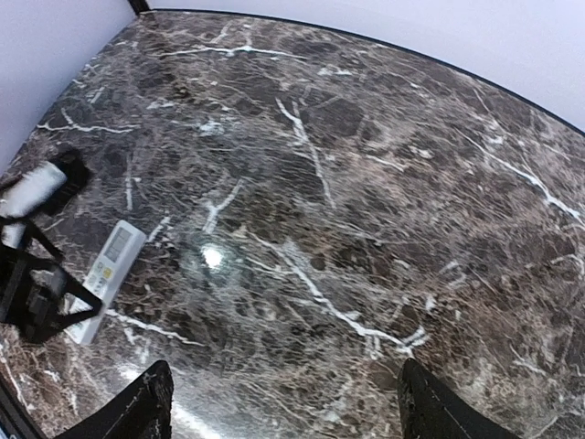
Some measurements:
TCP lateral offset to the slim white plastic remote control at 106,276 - Left: 19.4 centimetres
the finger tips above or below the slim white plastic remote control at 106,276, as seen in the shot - Below
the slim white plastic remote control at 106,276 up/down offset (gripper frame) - Down: 9.7 centimetres
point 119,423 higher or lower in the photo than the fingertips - Lower
